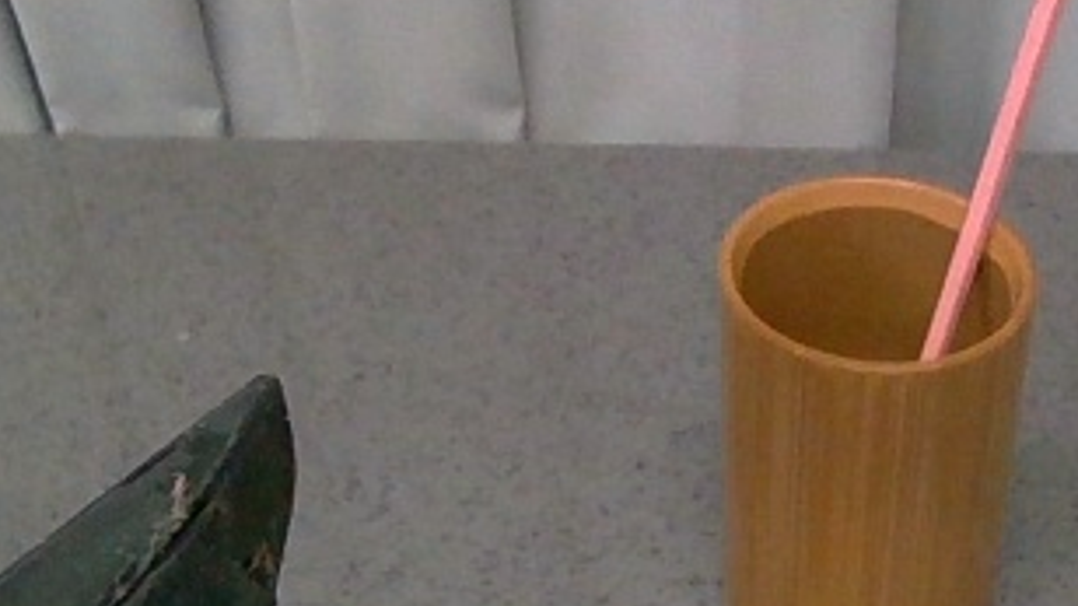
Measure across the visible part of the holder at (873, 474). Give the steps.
Actual size: about 7.4 cm
Opposite edges: (729, 441), (1013, 441)
Size in pixels = 1013 - 729 = 284 px
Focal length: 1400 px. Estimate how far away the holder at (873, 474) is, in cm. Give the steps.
Depth = focal length * actual size / size in pixels = 1400 * 7.4 / 284 = 36.5 cm
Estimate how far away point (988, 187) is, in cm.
37.2
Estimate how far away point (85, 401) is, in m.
0.51
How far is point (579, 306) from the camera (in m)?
0.55
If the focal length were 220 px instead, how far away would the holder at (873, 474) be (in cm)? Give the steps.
Depth = focal length * actual size / size in pixels = 220 * 7.4 / 284 = 5.7 cm
